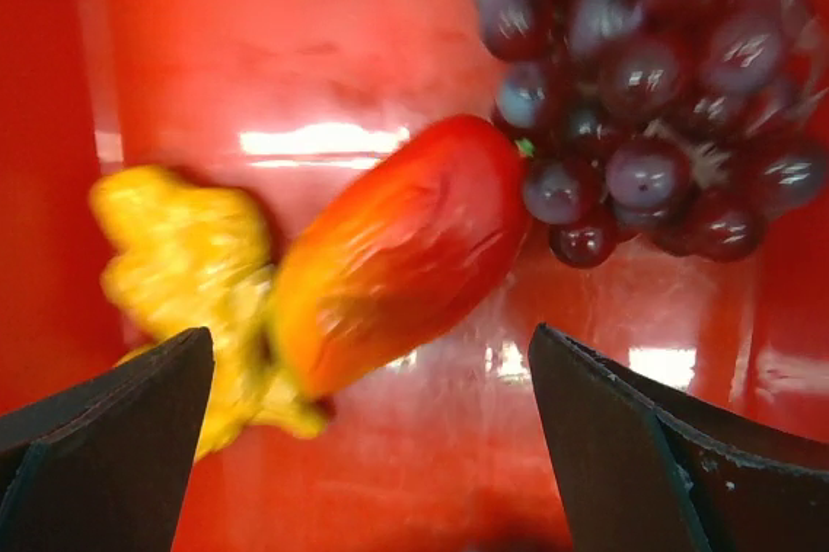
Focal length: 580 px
Q1. Would the gripper still be short of the toy mango near [399, 255] after advancing 2 cm in the direction it points? Answer yes or no.
A1. Yes

